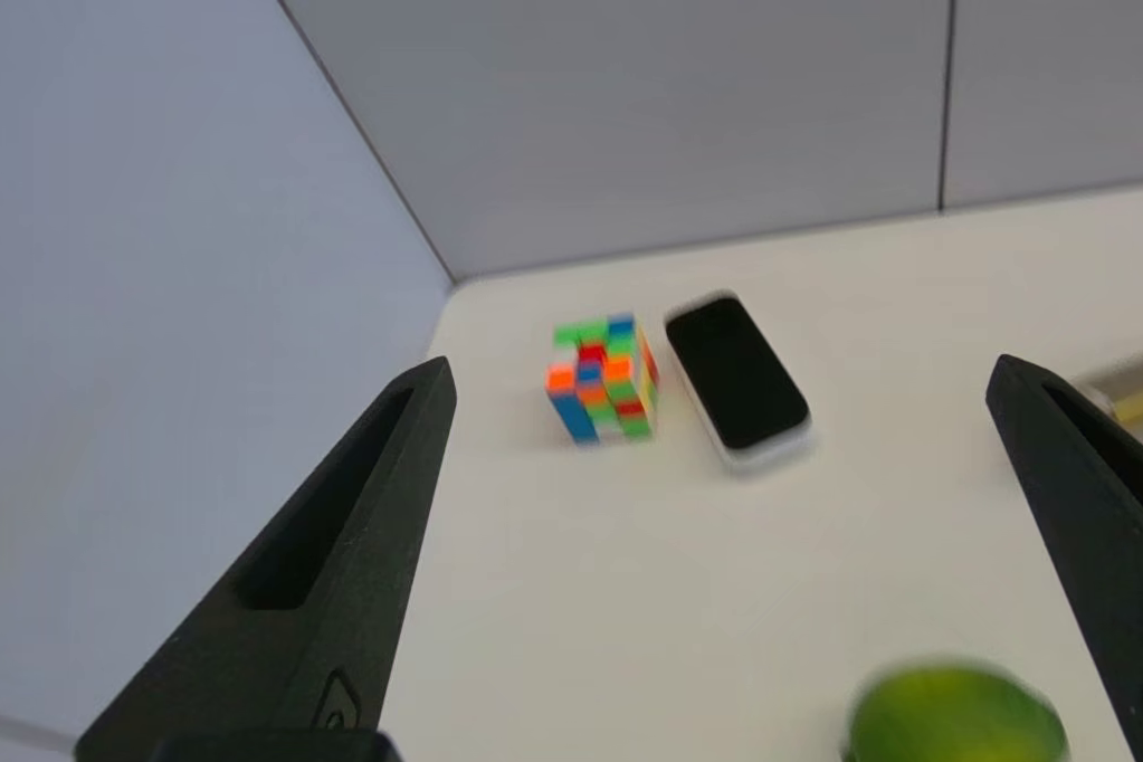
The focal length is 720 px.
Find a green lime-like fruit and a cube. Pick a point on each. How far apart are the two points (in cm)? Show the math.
Green lime-like fruit: at (951, 727), depth ≈ 27.4 cm
Cube: at (603, 375), depth ≈ 44.4 cm
Gap across the image ≈ 20.7 cm
Depth gap = 44.4 - 27.4 = 17.0 cm
Distance = √(gap across the image² + depth gap²) = √(20.7² + 17.0²) = 26.8 cm
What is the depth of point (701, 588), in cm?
40.6
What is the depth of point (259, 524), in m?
0.41
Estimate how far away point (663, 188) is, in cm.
55.2
